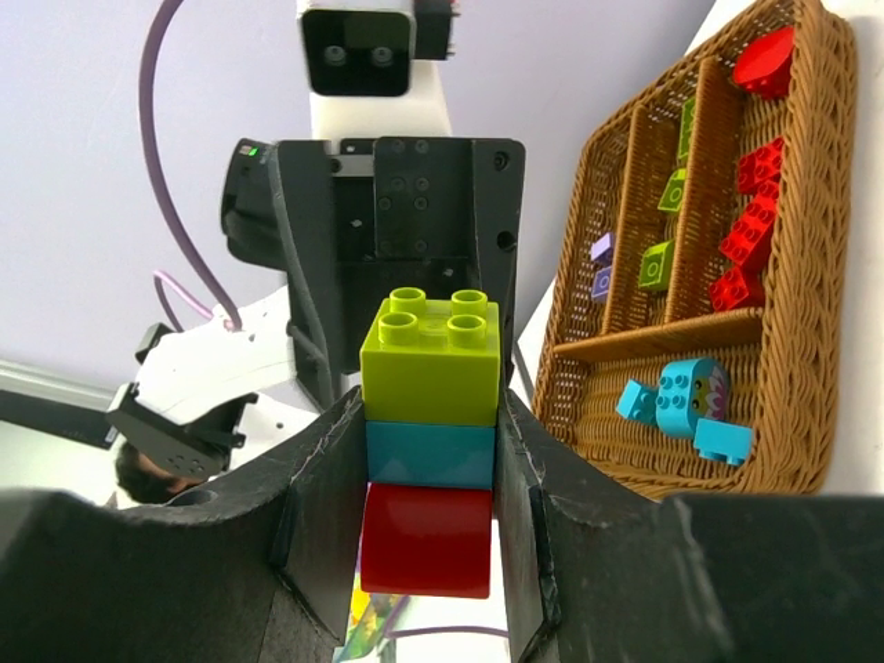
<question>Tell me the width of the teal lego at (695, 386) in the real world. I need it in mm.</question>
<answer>52 mm.</answer>
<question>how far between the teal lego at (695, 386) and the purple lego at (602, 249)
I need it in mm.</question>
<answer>220 mm.</answer>
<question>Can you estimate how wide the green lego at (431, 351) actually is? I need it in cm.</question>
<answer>3 cm.</answer>
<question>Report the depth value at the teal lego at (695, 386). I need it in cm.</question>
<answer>40 cm.</answer>
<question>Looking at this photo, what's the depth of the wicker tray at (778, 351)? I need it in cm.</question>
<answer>32 cm.</answer>
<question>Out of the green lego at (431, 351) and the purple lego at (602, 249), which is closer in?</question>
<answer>The green lego.</answer>
